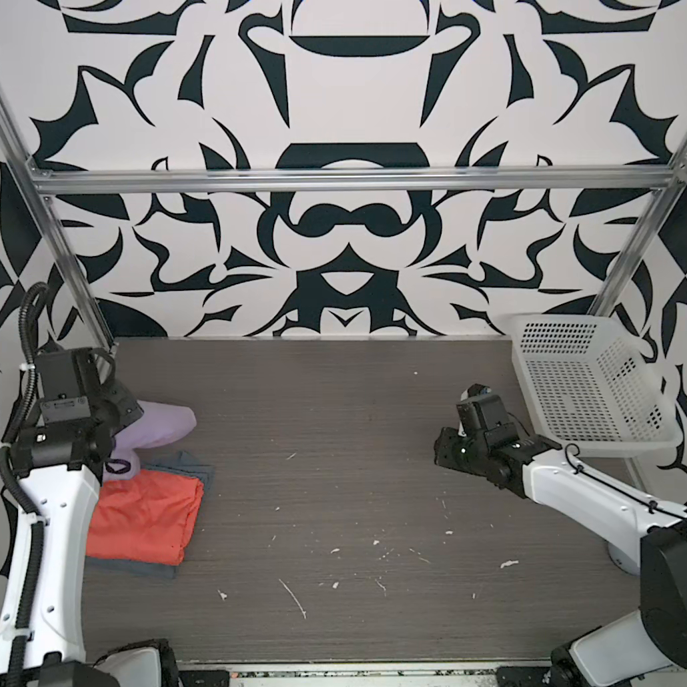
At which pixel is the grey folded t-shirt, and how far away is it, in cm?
(193, 465), 100.6 cm
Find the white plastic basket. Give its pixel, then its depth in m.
(588, 388), 1.139 m
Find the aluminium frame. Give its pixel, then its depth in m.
(45, 183), 0.944 m
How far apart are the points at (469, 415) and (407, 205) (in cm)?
50.2
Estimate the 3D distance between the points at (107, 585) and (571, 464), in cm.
77.2
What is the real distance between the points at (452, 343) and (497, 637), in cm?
66.8
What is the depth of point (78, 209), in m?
1.013
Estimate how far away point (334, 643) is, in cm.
80.4
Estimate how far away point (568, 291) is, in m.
1.182
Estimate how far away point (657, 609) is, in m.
0.469
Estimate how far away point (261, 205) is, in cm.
101.8
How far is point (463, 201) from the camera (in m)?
1.011
